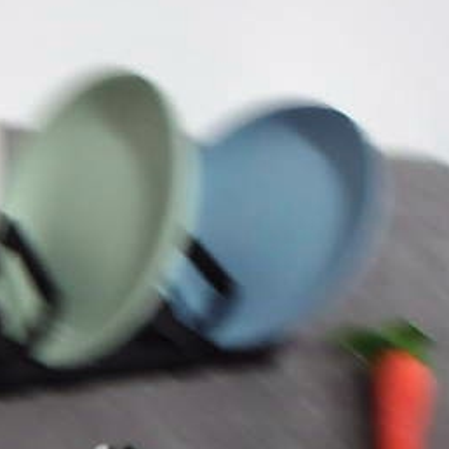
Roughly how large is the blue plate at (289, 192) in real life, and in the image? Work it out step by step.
True span ≈ 19.3 cm
Opposite edges: (250, 347), (312, 106)
Span in the image = √((312 - 250)² + (347 - 106)²) = 249 px
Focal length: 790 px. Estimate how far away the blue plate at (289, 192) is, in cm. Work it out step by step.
Depth = focal length · true span / span in the image = 790 · 19.3 / 249 = 61.2 cm
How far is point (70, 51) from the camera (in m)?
0.865
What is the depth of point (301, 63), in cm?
99.3
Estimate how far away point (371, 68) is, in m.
1.036
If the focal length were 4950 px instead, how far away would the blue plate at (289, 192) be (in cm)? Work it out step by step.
Depth = focal length · true span / span in the image = 4950 · 19.3 / 249 = 383.7 cm
